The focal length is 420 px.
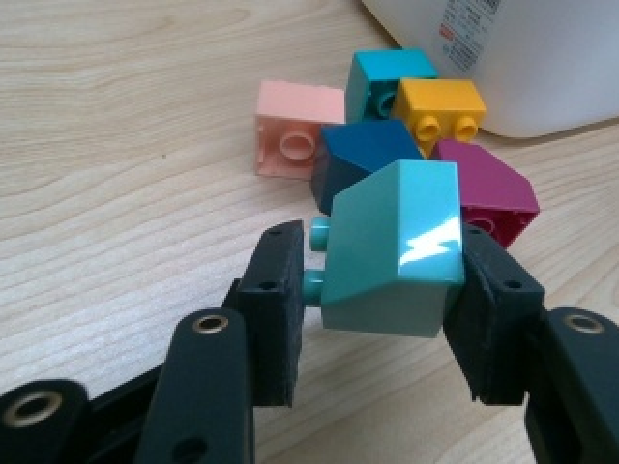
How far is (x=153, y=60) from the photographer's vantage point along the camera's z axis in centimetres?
20.4

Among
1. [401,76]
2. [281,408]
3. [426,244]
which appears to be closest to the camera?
[426,244]

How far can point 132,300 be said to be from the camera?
5.34 inches

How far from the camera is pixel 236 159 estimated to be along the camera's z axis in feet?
0.57

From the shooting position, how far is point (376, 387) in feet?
0.42

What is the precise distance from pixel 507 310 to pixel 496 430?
3.01 inches

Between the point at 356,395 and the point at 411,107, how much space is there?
4.11 inches

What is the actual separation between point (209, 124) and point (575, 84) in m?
0.15

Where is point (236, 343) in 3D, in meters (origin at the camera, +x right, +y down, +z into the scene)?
(-0.011, 0.017, 0.065)

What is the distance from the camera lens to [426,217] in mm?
76

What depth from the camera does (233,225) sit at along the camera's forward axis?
6.13 inches

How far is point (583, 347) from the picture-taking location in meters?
0.06

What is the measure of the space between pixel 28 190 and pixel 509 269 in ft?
0.53

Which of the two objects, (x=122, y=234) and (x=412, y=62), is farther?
(x=412, y=62)

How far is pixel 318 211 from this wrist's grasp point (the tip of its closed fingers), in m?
0.05

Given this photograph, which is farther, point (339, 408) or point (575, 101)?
point (575, 101)

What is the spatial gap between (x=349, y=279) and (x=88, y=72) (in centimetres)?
17.7

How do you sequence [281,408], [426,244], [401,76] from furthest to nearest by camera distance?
[401,76] → [281,408] → [426,244]

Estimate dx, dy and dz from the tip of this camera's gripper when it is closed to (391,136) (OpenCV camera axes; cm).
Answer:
(1.4, -4.1, 3.2)

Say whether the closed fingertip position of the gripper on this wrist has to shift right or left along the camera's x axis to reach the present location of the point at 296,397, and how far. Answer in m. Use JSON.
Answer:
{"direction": "left", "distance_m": 0.019}

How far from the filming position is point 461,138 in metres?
0.17

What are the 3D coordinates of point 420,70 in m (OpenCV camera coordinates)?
(0.046, -0.066, 0.170)

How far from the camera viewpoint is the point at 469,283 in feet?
0.25

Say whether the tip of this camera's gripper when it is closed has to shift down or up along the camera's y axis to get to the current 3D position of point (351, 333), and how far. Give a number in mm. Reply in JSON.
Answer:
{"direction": "down", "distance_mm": 25}

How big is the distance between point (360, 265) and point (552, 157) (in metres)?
0.17

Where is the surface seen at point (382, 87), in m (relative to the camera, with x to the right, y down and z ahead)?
(0.029, -0.058, 0.168)

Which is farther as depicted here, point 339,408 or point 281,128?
point 281,128
